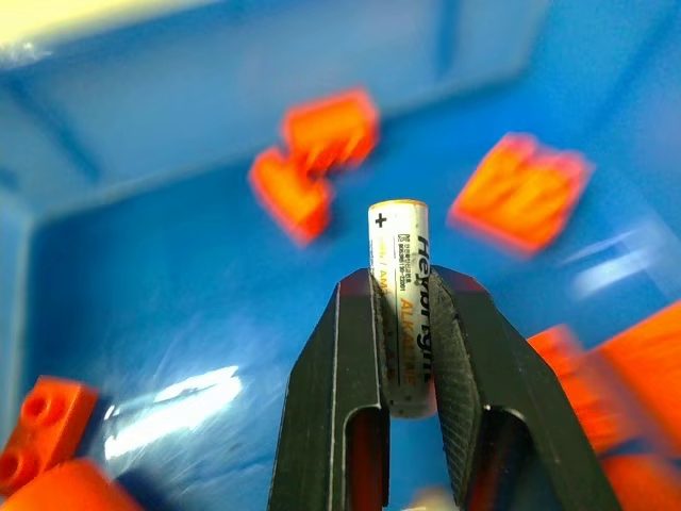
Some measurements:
What's the length of the vector from the spot at pixel <572, 227> to the batteries near <399, 244>?
[a] 0.050 m
[b] 0.142 m
[c] 0.084 m
Answer: c
how far away is the spot at pixel <491, 225> from the camera in this shot
[a] 0.074 m
[b] 0.144 m
Answer: b
Please report the distance between the lens and the batteries near <399, 244>.
[a] 0.094 m
[b] 0.055 m
Answer: a
Which of the spot at pixel <572, 227> and the spot at pixel <295, 115> is the camera farther from?
[a] the spot at pixel <572, 227>
[b] the spot at pixel <295, 115>
Answer: b
distance camera the spot at pixel <404, 131>
[a] 0.325 m
[b] 0.613 m
[c] 0.172 m
Answer: c
